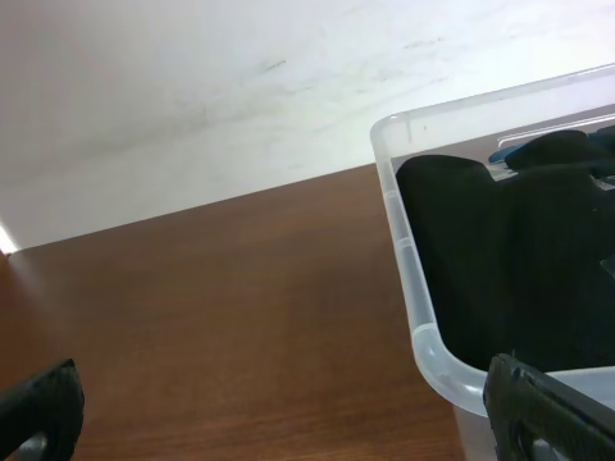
Centering the tool tip on the container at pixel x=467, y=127 calls for a sideways translation of 5.9 inches to the right.
The forward distance from the fingertips along the tool axis to the container is 10.9 inches.
Distance from the fingertips to the black garment at pixel x=518, y=236: 5.5 inches.
